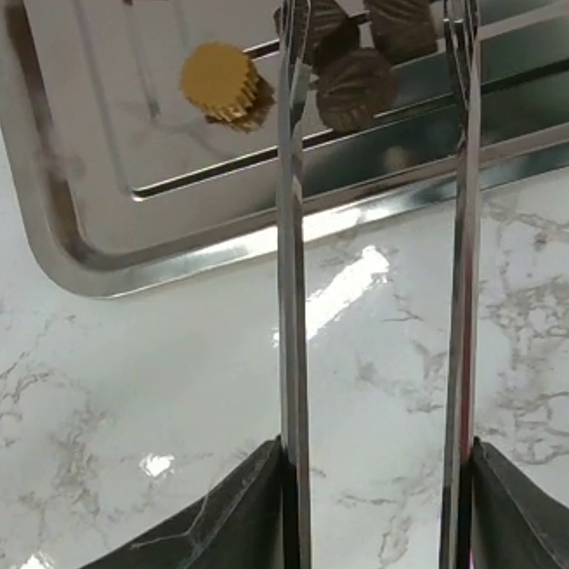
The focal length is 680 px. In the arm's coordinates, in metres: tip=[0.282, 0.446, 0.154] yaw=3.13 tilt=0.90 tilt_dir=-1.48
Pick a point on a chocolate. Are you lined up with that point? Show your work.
Chocolate: at (398, 2)
Going straight down, the gripper lands at: (419, 421)
Gap right in the picture: about -0.006 m
Gap up in the picture: about 0.166 m
Picture right, in the arm's axes = (cos(yaw), sin(yaw)) = (cos(3.13), sin(3.13)) = (-1.000, 0.012)
Picture up, in the arm's axes = (-sin(yaw), cos(yaw)) = (-0.012, -1.000)
Move = gap right * picture right + gap up * picture up = -0.006 * (-1.000, 0.012) + 0.166 * (-0.012, -1.000) = (0.004, -0.166) m
New position = tip + move = (0.282, 0.446) + (0.004, -0.166) = (0.286, 0.280) m
Length of the move = sqrt(0.004^2 + (-0.166)^2) = 0.166 m
Lined up (within 0.02 m)? 0.166 >= 0.02, so no
